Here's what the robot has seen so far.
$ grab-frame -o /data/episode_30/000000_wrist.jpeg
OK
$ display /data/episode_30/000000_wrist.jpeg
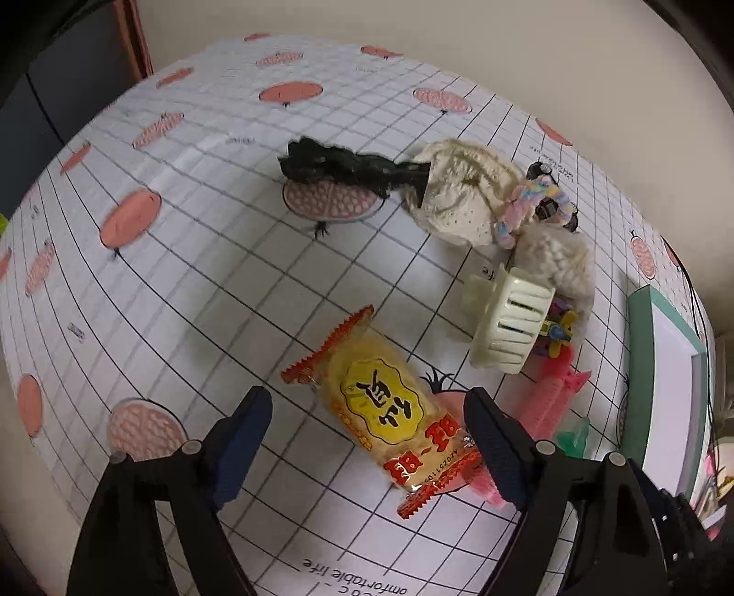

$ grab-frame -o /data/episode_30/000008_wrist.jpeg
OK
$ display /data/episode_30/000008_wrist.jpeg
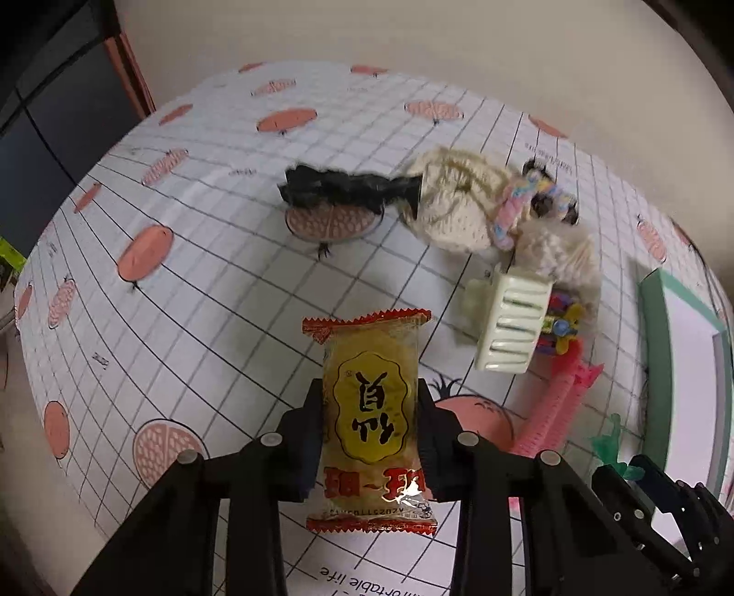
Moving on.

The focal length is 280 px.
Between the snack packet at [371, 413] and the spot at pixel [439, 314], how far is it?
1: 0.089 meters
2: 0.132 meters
1
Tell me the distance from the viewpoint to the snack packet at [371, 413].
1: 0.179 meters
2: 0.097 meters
2
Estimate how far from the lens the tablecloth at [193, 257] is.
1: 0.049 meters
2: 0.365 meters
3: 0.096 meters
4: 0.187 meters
4
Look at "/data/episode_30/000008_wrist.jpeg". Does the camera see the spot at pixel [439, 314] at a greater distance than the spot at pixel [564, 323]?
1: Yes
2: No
1
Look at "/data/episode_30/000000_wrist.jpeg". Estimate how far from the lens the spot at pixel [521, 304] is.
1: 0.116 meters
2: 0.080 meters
1
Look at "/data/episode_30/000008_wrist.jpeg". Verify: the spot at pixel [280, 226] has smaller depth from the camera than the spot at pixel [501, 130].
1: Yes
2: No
1
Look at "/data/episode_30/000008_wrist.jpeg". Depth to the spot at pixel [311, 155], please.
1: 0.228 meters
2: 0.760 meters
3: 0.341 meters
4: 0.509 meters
1
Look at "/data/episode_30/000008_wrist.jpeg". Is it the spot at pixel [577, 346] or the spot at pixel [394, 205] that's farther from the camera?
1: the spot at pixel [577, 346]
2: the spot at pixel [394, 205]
2
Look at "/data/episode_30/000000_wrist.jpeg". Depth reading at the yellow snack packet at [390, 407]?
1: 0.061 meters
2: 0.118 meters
2
